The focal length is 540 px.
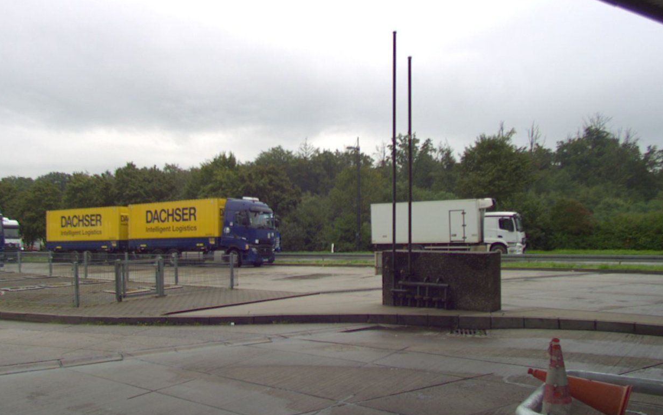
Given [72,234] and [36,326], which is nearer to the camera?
[36,326]

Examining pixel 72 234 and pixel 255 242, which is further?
pixel 72 234

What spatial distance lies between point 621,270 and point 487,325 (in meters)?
17.0

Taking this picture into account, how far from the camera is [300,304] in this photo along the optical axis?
11214mm

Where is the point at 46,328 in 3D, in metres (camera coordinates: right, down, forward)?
(-5.15, 2.12, 9.21)

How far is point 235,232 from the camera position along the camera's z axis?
1201 inches

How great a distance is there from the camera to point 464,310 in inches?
388

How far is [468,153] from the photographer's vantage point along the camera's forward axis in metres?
46.4

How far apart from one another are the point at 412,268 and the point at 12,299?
9527mm

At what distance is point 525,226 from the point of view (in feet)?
138

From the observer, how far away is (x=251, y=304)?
36.6ft

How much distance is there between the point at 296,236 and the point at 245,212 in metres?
19.8

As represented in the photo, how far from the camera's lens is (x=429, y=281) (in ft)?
34.2

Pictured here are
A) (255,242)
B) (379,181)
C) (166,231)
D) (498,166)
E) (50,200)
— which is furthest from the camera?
(50,200)

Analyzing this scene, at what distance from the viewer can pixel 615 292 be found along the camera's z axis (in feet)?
50.3

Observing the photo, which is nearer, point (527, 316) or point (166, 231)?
point (527, 316)

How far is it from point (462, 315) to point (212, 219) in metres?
23.6

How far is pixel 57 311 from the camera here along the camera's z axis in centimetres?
1029

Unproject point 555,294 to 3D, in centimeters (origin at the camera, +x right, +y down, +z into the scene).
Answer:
(587, 226, 1488)

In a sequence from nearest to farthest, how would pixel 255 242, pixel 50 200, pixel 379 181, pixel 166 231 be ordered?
pixel 255 242, pixel 166 231, pixel 379 181, pixel 50 200

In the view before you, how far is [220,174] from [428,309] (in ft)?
153

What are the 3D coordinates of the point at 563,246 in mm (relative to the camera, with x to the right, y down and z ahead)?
(17215, 2915, 42323)

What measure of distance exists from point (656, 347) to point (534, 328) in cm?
172
